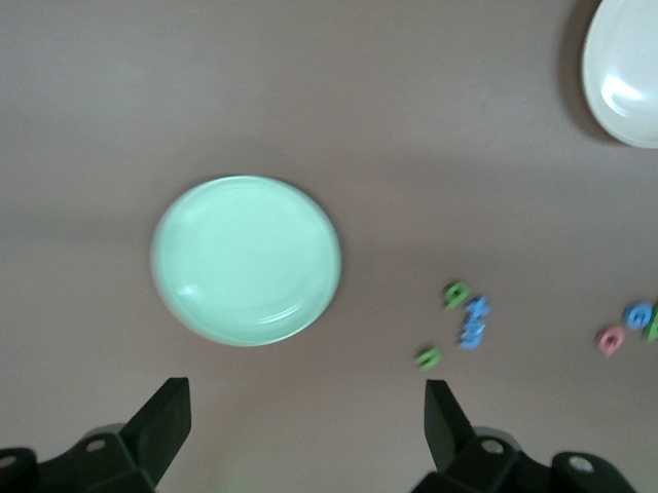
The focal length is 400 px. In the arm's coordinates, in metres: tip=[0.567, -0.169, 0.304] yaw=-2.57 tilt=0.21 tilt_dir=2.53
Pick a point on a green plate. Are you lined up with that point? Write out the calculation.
Green plate: at (245, 256)
Spot straight below the gripper: (301, 232)
Offset right in the image ≈ -0.066 m
Offset up in the image ≈ -0.027 m
Image right, in the arm's axes = (cos(yaw), sin(yaw)) = (cos(-2.57), sin(-2.57)) = (-0.841, -0.541)
Image up, in the arm's axes = (-sin(yaw), cos(yaw)) = (0.541, -0.841)
Move = offset right × image right + offset up × image up = -0.066 × (-0.841, -0.541) + (-0.027) × (0.541, -0.841) = (0.041, 0.058) m
New position = tip + move = (0.567, -0.169) + (0.041, 0.058) = (0.608, -0.111) m
Length of the move = √(0.041² + 0.058²) = 0.071 m
Lined up (within 0.02 m)? 0.071 ≥ 0.02, so no
